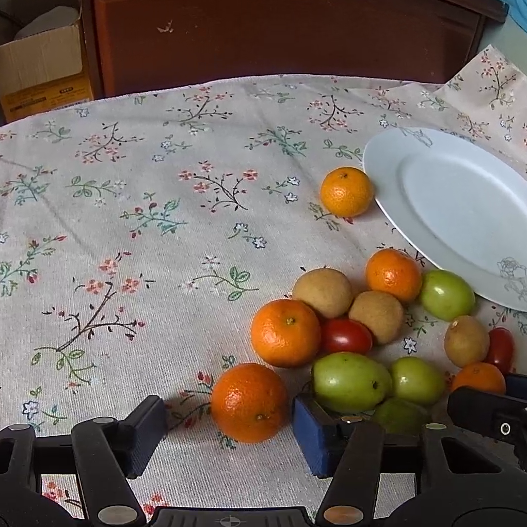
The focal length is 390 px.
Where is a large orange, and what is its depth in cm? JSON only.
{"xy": [286, 334], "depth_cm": 16.7}
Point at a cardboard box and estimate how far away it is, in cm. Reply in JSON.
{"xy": [37, 73], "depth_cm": 36.5}
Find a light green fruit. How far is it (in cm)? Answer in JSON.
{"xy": [349, 383], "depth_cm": 15.4}
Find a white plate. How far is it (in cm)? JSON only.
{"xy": [452, 199], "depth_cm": 26.0}
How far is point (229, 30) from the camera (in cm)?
29.2
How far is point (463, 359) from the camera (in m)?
0.17
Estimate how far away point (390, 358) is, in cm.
18.5
